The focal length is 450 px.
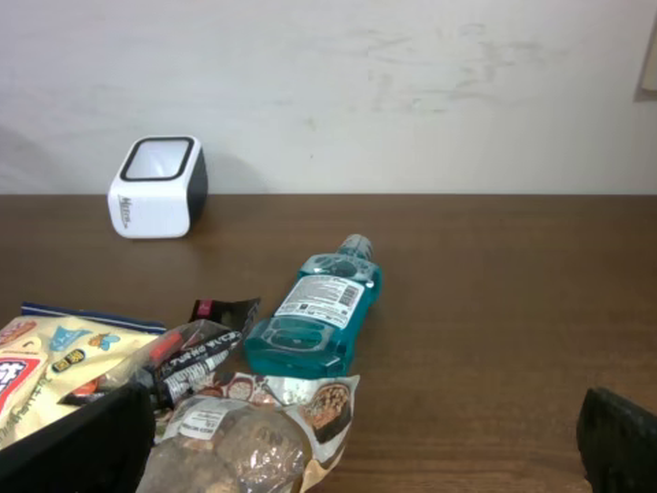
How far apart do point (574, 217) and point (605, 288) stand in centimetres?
16.0

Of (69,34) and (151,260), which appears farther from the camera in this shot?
(69,34)

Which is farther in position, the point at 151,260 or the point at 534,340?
the point at 151,260

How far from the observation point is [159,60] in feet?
1.880

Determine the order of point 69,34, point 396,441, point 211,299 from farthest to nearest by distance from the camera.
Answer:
point 69,34, point 211,299, point 396,441

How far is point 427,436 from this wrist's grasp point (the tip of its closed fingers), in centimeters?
21.5

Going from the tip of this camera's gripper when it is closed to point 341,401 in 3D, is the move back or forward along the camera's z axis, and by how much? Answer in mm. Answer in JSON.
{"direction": "forward", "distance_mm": 162}

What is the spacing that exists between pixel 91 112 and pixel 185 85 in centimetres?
14.0

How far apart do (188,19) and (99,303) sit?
13.68 inches

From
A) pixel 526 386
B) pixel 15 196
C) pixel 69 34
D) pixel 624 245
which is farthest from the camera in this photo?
pixel 15 196

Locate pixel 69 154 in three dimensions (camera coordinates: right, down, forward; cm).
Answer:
(-36.2, -13.0, 65.1)

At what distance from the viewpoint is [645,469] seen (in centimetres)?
6.9

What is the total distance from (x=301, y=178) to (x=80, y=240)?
0.934 feet

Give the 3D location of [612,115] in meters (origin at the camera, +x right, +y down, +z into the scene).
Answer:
(0.368, -0.169, 0.543)

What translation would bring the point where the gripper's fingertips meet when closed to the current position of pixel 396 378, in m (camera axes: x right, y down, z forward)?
(0.043, 0.064, 0.233)

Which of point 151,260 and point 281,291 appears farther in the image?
point 151,260

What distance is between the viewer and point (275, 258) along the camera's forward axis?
48.8 cm

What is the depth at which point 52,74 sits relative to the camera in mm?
596

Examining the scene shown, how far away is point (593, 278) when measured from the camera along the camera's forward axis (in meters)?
0.421

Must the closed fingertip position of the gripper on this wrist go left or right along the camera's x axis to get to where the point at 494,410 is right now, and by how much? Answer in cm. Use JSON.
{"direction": "right", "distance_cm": 10.6}

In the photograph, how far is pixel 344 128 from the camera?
1.938 ft

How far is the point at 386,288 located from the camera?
42.7cm

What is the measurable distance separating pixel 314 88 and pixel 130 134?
0.860ft

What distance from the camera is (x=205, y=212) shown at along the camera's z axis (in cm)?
59.9

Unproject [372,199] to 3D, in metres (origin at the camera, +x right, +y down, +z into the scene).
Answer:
(0.063, -0.065, 0.612)

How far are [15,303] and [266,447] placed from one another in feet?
1.092

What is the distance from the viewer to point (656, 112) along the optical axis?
0.535 meters
